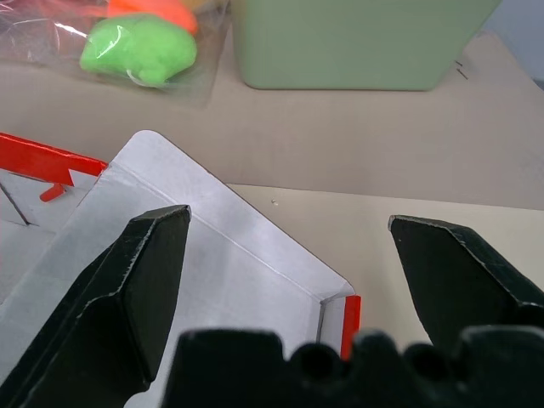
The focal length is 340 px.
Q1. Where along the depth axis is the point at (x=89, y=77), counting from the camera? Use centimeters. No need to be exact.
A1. ~26 cm

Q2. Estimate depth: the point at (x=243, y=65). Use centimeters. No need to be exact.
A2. ~26 cm

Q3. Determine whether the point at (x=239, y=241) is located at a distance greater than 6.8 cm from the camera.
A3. Yep

